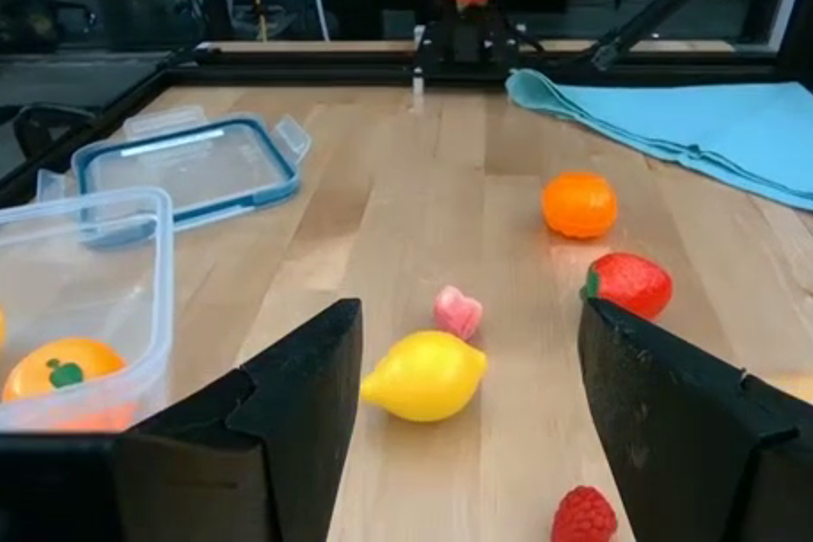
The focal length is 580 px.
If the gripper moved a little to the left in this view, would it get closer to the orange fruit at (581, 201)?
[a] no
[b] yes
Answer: [a]
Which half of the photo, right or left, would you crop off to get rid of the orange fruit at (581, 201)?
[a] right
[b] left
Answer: [a]
